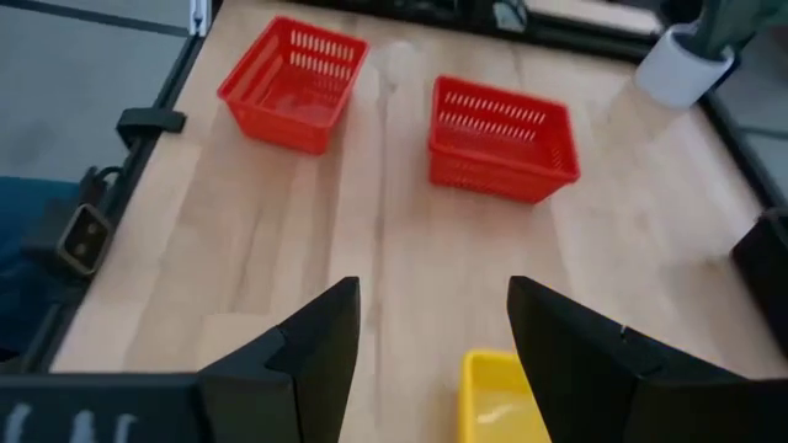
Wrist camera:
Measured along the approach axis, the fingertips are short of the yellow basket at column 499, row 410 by 14.0 centimeters.
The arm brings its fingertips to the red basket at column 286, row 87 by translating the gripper 13.8 centimeters to the left, 4.2 centimeters up and 39.7 centimeters forward.
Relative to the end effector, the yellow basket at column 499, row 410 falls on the right.
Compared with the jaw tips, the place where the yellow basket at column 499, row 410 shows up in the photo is lower.
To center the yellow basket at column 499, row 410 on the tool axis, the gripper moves 6.9 centimeters to the right and 18.4 centimeters down.
